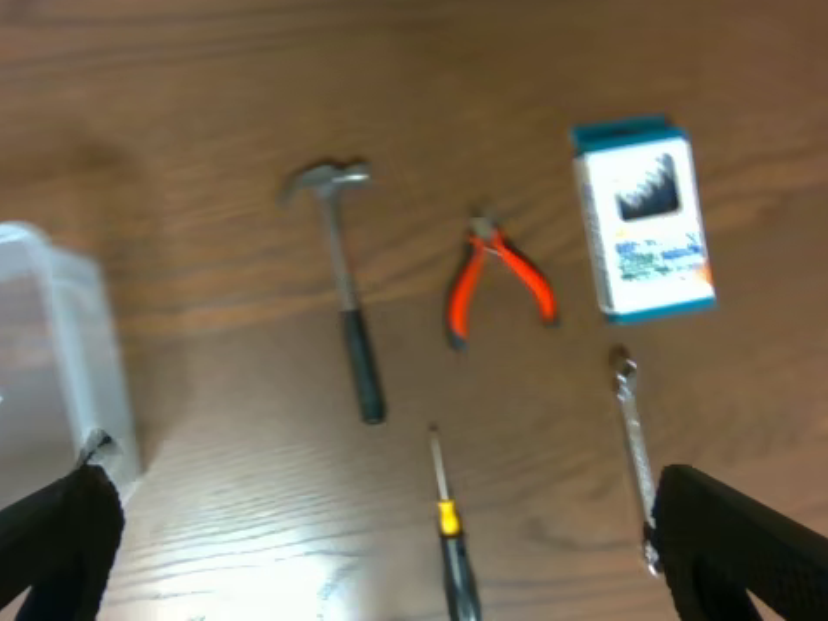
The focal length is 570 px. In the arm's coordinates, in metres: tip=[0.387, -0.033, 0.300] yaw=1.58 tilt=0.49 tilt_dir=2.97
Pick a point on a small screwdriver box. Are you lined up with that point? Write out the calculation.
Small screwdriver box: pixel (635, 167)
Spot straight below the gripper: (340, 375)
Error right in the image ≈ 0.207 m
Error up in the image ≈ 0.149 m
Image right, in the arm's axes = (cos(yaw), sin(yaw)) = (cos(1.58), sin(1.58)) = (-0.009, 1.000)
Image up, in the arm's axes = (-sin(yaw), cos(yaw)) = (-1.000, -0.009)
Move = error right × image right + error up × image up = 0.207 × (-0.009, 1.000) + 0.149 × (-1.000, -0.009) = (-0.151, 0.206) m
Goal = tip + move = (0.387, -0.033) + (-0.151, 0.206) = (0.236, 0.173) m
Distance to move = √((-0.151)² + 0.206²) = 0.255 m
Lined up (within 0.02 m)? 0.255 ≥ 0.02, so no
